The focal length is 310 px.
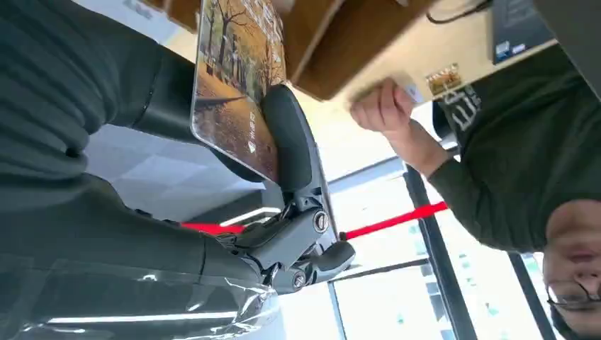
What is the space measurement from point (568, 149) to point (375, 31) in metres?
0.55

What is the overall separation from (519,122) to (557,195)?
164mm

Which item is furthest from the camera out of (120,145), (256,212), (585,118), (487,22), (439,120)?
(256,212)

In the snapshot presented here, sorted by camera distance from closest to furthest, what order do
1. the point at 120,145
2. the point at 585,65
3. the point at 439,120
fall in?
the point at 585,65, the point at 439,120, the point at 120,145

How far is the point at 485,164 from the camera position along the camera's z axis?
2.185 ft

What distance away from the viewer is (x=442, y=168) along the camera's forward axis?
684 mm

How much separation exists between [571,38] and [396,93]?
278 mm

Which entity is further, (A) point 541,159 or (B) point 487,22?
(A) point 541,159

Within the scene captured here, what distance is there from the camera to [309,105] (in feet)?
1.70

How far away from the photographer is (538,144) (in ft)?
1.93

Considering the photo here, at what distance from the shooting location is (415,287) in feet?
9.94

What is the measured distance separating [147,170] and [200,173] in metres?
0.42

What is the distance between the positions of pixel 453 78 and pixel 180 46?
44.5 cm

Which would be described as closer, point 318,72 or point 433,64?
point 318,72

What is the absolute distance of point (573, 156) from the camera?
0.54 m

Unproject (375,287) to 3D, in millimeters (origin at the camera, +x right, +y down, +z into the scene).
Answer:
(790, 1227, 3256)

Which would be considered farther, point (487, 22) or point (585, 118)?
point (585, 118)

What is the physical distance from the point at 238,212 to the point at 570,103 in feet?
10.37

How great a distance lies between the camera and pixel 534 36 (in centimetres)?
45.1

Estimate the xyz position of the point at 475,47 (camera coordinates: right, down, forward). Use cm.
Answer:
(26.0, -18.6, 45.3)

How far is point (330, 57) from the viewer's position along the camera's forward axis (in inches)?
9.63

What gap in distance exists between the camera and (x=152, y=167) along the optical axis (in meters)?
2.32

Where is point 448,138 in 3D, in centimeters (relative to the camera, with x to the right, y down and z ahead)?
(47.1, -10.8, 97.6)
